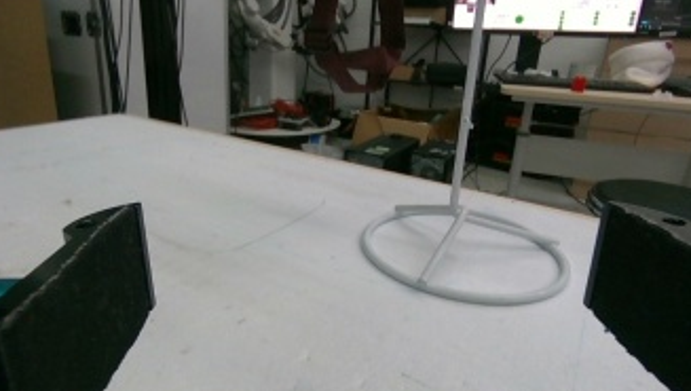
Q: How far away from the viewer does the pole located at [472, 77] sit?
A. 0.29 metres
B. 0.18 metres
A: A
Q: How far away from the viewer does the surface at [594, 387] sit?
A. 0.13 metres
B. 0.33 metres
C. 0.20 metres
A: C
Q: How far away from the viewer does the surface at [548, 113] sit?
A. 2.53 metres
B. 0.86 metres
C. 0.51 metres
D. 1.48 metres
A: A
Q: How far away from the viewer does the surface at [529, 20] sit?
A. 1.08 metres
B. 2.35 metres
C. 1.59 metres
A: C
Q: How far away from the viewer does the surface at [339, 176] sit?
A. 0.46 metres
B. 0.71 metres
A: A
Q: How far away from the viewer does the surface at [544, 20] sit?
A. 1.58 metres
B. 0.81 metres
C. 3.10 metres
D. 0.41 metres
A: A
